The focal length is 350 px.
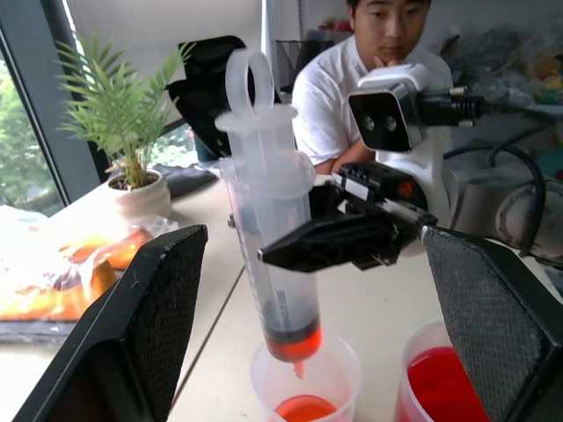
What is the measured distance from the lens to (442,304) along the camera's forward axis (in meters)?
0.093

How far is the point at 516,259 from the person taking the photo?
0.072 metres

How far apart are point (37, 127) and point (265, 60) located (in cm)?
112.2

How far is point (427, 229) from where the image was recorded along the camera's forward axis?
10.3 cm

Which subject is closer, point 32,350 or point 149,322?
point 149,322

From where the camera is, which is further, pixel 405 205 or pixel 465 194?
pixel 465 194

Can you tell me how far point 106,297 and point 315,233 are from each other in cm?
12.1

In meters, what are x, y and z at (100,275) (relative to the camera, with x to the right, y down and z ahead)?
(-0.188, 0.065, 0.357)

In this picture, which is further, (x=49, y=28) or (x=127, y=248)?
(x=49, y=28)

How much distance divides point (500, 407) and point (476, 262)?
0.028 metres

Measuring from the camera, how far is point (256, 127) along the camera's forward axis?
158 mm

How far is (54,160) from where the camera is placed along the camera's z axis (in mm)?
1057

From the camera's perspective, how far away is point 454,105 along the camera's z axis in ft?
0.589

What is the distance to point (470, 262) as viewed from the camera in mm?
77

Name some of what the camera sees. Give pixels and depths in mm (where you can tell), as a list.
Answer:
- little red liquid [301,408]: 271 mm
- narrow cup [303,388]
- plunger ring [248,81]
- wide cup [441,388]
- syringe [272,221]: 172 mm

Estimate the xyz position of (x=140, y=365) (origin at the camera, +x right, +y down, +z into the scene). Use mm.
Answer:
(-25, 27, 62)

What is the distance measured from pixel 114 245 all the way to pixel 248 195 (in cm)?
28.9

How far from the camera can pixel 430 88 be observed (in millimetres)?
198
